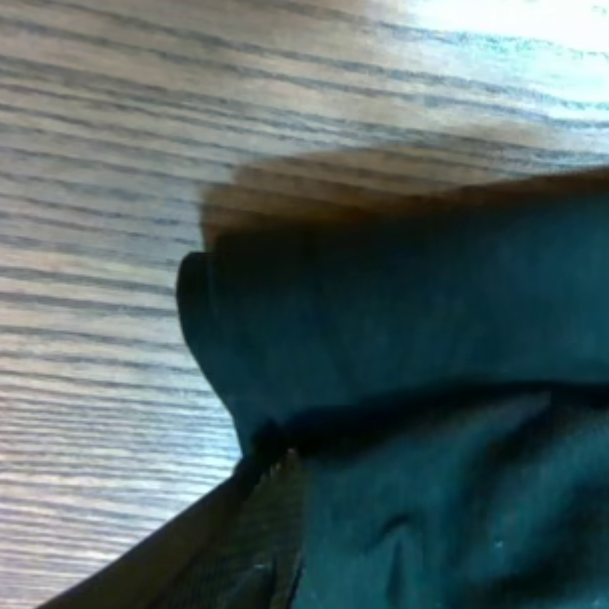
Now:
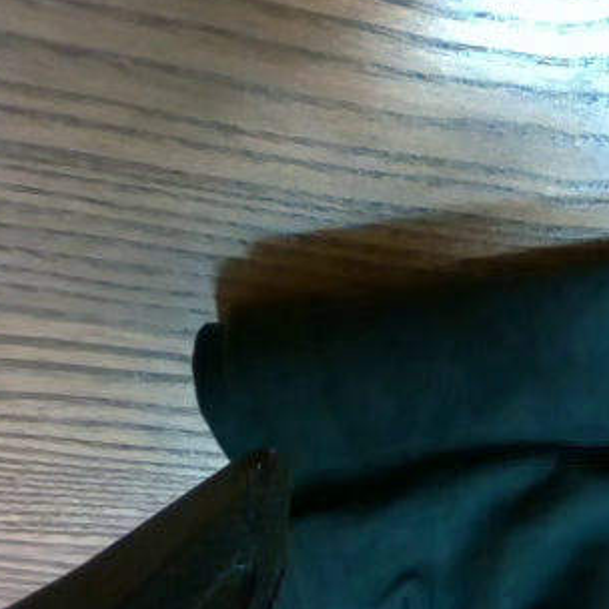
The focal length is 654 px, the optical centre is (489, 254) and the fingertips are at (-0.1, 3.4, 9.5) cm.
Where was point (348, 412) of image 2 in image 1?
[340, 347]
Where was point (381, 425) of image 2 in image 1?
[374, 361]
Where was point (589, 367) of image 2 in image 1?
[594, 302]
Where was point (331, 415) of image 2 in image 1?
[322, 350]
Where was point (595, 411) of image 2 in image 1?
[598, 348]
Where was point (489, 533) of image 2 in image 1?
[483, 474]
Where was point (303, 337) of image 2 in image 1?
[293, 265]
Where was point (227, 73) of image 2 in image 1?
out of view
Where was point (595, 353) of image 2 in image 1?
[601, 287]
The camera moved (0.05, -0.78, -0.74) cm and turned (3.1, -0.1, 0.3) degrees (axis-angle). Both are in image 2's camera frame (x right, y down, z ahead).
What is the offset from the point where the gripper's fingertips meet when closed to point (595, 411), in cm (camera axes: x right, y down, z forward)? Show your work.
Match in image 1: (598, 348)
Lens distortion: small
Corrected for the turn = (598, 348) rotated by (-3.1, 0.1, -0.3) degrees = (601, 384)
Disparity in y = 384 - 411 = -27 px
Pixels from centre = 384 - 254 = 130 px
Depth = (focal length · move down - pixels from centre · move ahead) / disparity = (654 · (-0.78) - 130 · (-0.74)) / (-27) = (-510.12 - (-96.2)) / (-27) = -413.92 / (-27) = 15.3 cm
Right of the camera = (x - centre x) · depth / focal length = (595 - 489) · 15.3 / 654 = 2.5 cm
Down from the camera = (y - centre y) · depth / focal length = (411 - 254) · 15.3 / 654 = 3.7 cm
Offset = (right, down, depth) - fingertips = (2.5, 3.7, 15.3) - (-0.1, 3.4, 9.5) = (2.6, 0.3, 5.8) cm
If I closed now, would that point be between the fingertips? no
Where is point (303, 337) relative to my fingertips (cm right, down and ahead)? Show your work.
Match in image 1: (293, 265)
Lens distortion: small
Corrected for the turn = (293, 265) rotated by (-3.1, 0.1, -0.3) degrees = (294, 301)
Disparity in y = 301 - 337 = -36 px
Pixels from centre = 301 - 254 = 47 px
Depth = (focal length · move down - pixels from centre · move ahead) / disparity = (654 · (-0.78) - 47 · (-0.74)) / (-36) = (-510.12 - (-34.78)) / (-36) = -475.34 / (-36) = 13.2 cm
Right of the camera = (x - centre x) · depth / focal length = (303 - 489) · 13.2 / 654 = -3.8 cm
Down from the camera = (y - centre y) · depth / focal length = (337 - 254) · 13.2 / 654 = 1.7 cm
Offset = (right, down, depth) - fingertips = (-3.8, 1.7, 13.2) - (-0.1, 3.4, 9.5) = (-3.7, -1.7, 3.7) cm
If I closed now, would that point be between the fingertips? no
